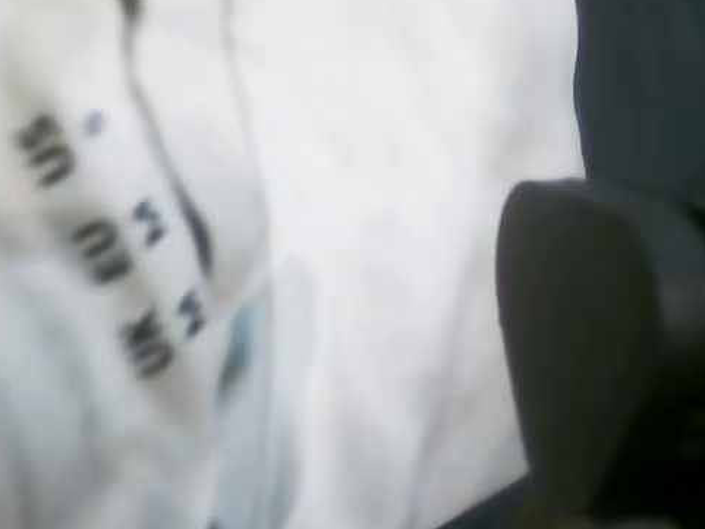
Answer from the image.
depth from camera for the shirt at (373,28)
Roughly is fine.

0.14 meters

what depth is the surface at (365,43) at
Roughly is fine.

0.14 meters

Please give distance of the surface at (264,74) from the shirt at (373,28). Roughly is fine.

0.03 meters

Estimate the camera's range to the surface at (286,81). Roughly is fine.

0.13 meters

Compute the depth of the surface at (296,137) in camera coordinates. Roughly is fine.

0.13 meters

